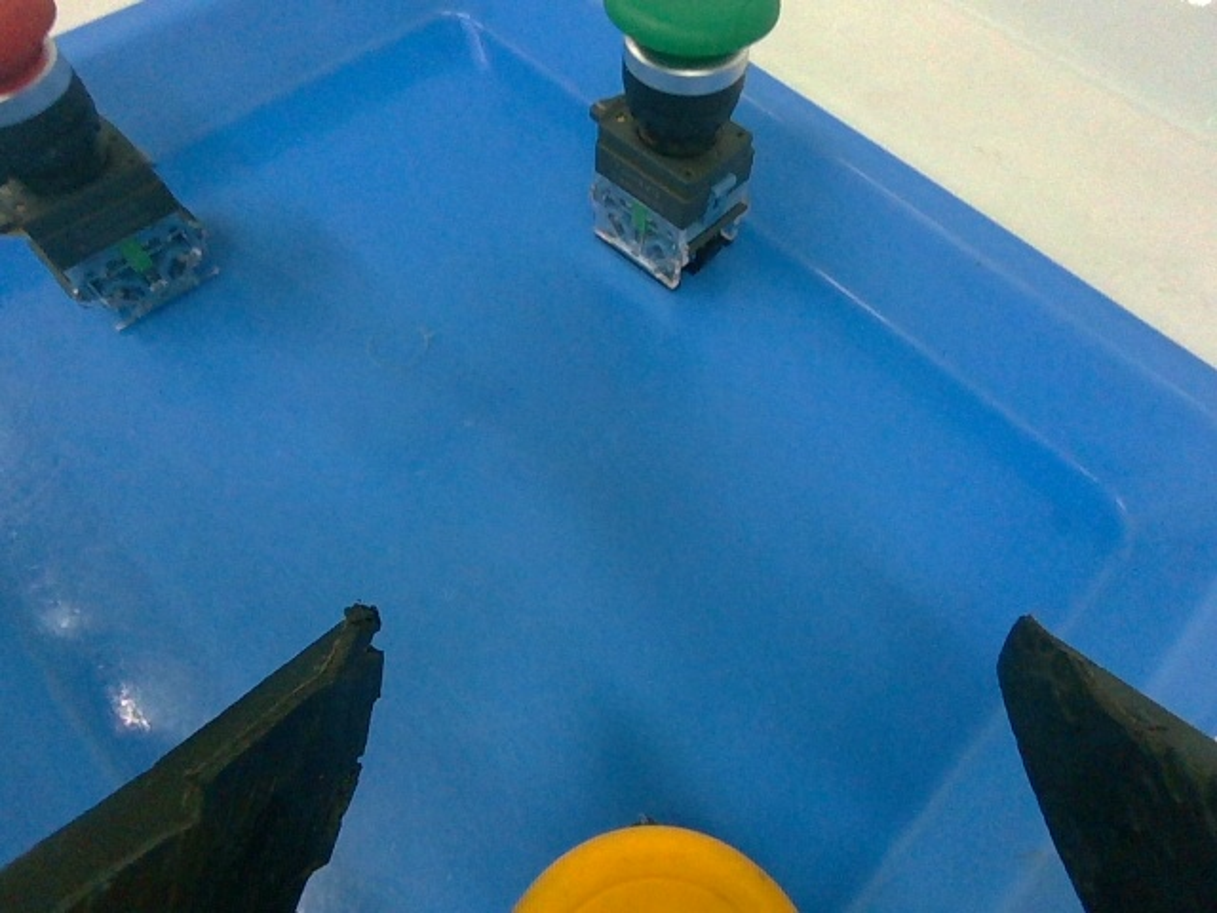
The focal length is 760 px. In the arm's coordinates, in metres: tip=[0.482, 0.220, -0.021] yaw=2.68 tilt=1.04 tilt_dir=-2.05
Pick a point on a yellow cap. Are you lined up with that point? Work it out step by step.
Yellow cap: pixel (656, 872)
Where the gripper would land if it went straight down: (648, 736)
Offset right in the image ≈ -0.005 m
Offset up in the image ≈ -0.027 m
Image right, in the arm's axes = (cos(yaw), sin(yaw)) = (cos(2.68), sin(2.68)) = (-0.895, 0.445)
Image up, in the arm's axes = (-sin(yaw), cos(yaw)) = (-0.445, -0.895)
Move = offset right × image right + offset up × image up = -0.005 × (-0.895, 0.445) + (-0.027) × (-0.445, -0.895) = (0.016, 0.022) m
Goal = tip + move = (0.482, 0.220) + (0.016, 0.022) = (0.498, 0.242) m
Length of the move = √(0.016² + 0.022²) = 0.027 m
Lined up (within 0.02 m)? 0.027 ≥ 0.02, so no
